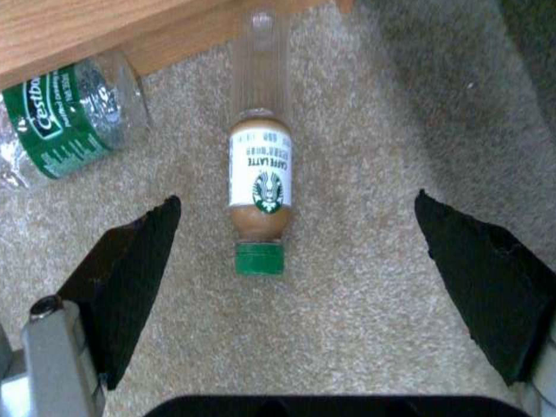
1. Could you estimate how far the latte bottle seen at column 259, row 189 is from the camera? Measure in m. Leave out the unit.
0.220
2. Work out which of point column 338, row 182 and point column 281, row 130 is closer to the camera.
point column 281, row 130
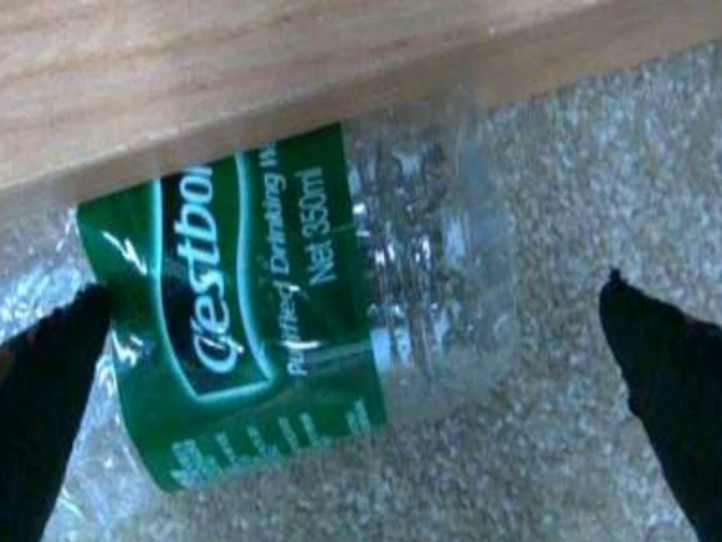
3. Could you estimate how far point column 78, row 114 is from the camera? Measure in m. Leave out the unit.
0.107
